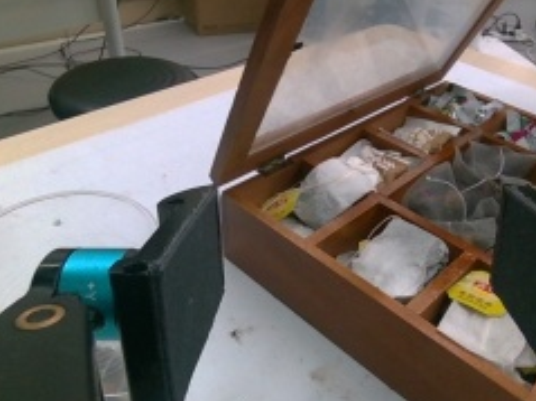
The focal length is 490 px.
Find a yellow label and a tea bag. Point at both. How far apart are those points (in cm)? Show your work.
Yellow label: pixel (472, 292), depth ≈ 23.3 cm
Tea bag: pixel (404, 254), depth ≈ 25.2 cm
Offset in the image plane ≈ 3.3 cm
Depth offset = 25.2 - 23.3 = 1.9 cm
Total distance = √(offset in the image plane² + depth offset²) = √(3.3² + 1.9²) = 3.8 cm
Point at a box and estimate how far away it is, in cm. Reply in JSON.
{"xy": [384, 7], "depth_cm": 26.2}
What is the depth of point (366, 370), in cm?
25.5
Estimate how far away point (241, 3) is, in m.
2.668
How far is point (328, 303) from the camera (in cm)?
25.4
